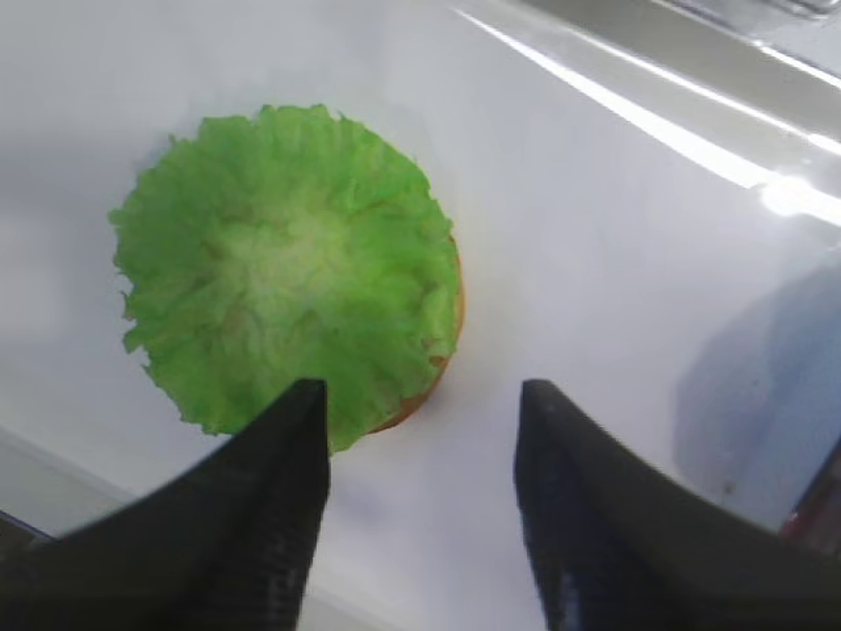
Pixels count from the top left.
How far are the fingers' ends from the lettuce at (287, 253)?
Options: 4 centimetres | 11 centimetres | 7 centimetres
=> 11 centimetres
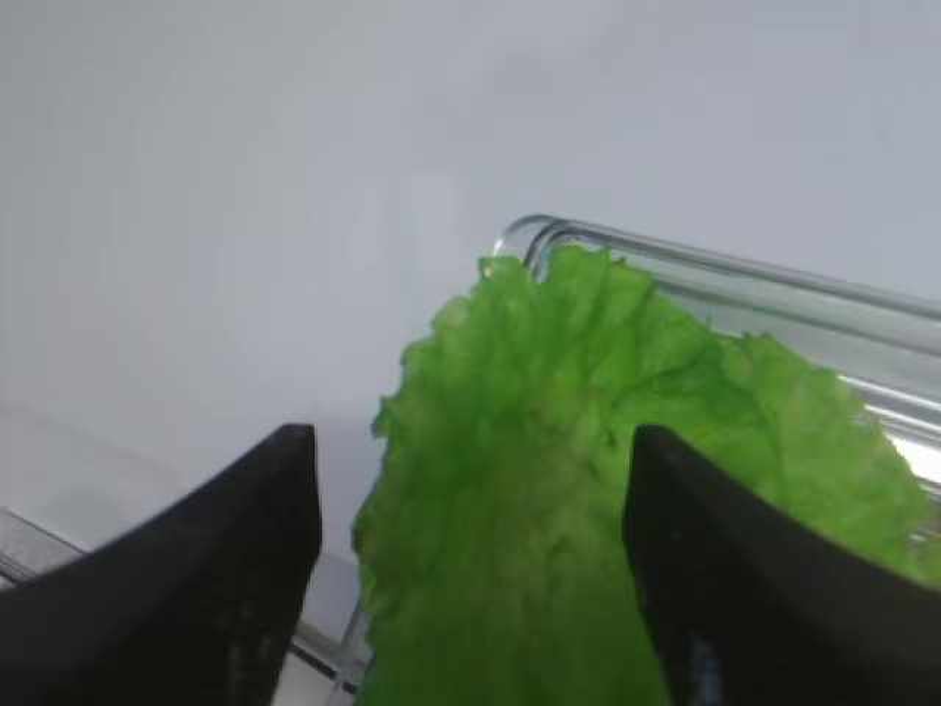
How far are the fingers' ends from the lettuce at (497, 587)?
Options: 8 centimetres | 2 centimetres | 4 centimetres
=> 4 centimetres
